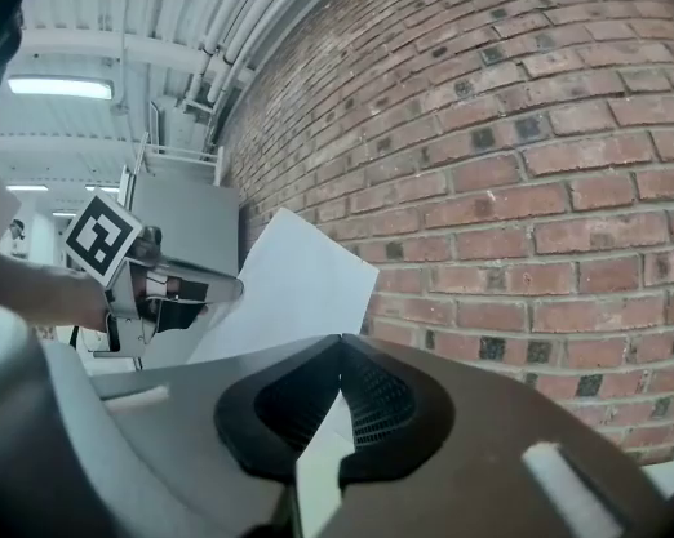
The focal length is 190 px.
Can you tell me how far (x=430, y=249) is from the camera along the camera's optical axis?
329 mm

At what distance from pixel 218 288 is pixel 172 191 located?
812 millimetres

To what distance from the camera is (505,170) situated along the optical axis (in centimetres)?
21.9

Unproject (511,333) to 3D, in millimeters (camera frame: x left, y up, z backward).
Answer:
(-271, -110, -240)

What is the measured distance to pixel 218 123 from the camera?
1.51 meters

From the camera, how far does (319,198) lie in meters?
0.53

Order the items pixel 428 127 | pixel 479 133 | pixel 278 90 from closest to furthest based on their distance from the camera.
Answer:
pixel 479 133 → pixel 428 127 → pixel 278 90

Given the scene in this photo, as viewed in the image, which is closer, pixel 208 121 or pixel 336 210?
pixel 336 210

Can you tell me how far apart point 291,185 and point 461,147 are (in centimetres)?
54.6

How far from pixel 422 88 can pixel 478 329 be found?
478mm

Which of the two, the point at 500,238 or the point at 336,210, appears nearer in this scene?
the point at 500,238

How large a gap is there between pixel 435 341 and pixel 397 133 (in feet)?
1.40

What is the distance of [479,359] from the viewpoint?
0.912 feet

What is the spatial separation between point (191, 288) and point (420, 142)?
1.422 feet

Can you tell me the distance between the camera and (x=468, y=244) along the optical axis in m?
0.28

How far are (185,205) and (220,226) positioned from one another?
0.603 ft

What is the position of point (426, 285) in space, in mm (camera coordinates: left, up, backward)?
(-165, -33, -341)

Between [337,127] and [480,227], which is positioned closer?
[480,227]

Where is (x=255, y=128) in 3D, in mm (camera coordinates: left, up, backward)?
(490, 808, -914)

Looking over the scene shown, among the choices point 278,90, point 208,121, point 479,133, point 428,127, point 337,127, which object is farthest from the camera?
point 208,121

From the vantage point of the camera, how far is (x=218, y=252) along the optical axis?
82.9 cm

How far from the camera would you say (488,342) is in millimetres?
267

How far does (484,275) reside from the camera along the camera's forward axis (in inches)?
10.52
